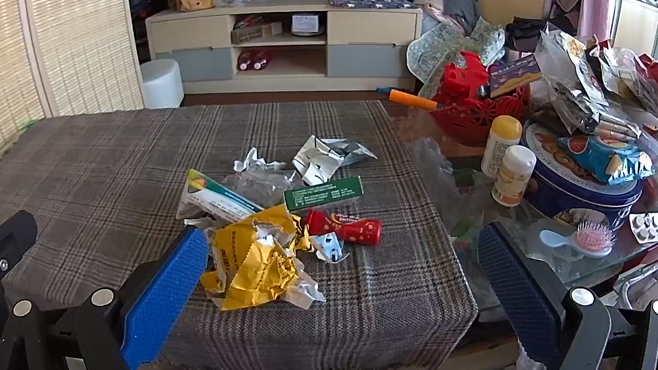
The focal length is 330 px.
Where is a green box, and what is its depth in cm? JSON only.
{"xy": [324, 192], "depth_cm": 39.0}
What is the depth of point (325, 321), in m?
0.30
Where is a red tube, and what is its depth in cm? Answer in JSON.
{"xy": [347, 227], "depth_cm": 38.5}
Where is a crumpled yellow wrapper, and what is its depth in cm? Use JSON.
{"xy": [255, 261], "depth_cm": 27.3}
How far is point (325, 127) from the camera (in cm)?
64.7
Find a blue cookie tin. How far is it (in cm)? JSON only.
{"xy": [579, 180], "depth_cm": 39.1}
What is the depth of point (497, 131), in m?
0.48
